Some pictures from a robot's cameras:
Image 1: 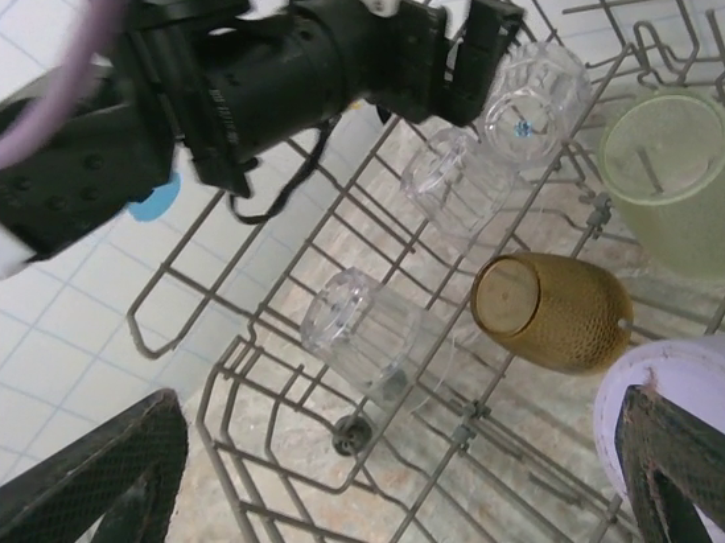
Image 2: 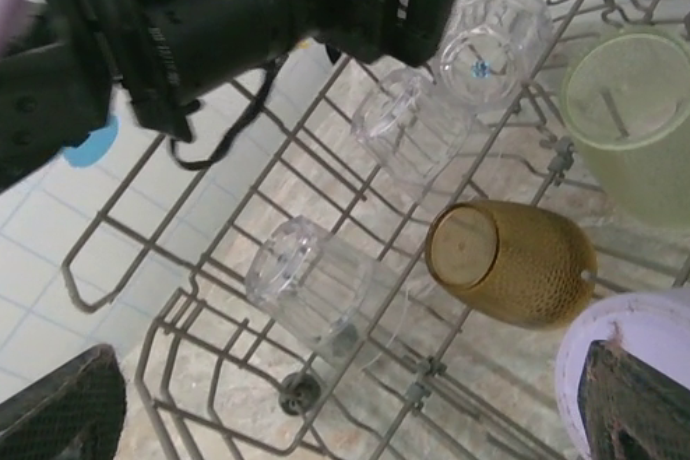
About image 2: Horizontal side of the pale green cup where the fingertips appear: left
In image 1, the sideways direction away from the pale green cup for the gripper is left.
